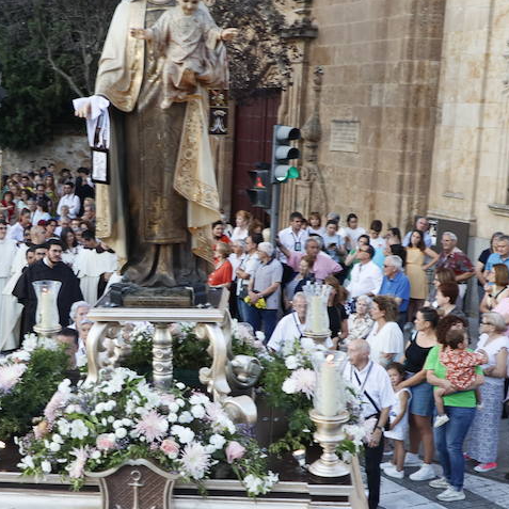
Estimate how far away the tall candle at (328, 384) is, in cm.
484.8
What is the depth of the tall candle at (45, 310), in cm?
708.2
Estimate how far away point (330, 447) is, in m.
4.887
